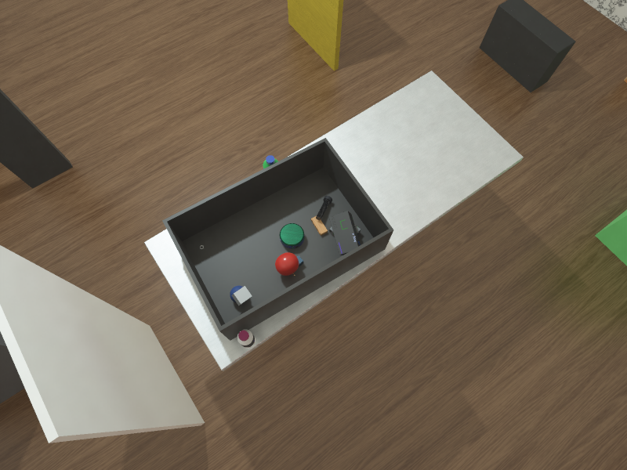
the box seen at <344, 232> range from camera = 1.38 metres.
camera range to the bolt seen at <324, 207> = 1.50 metres.
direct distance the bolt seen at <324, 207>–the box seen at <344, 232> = 0.16 metres.
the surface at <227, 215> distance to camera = 1.51 metres.
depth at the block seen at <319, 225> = 1.49 metres.
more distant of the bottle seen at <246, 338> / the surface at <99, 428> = The bottle seen at <246, 338>.
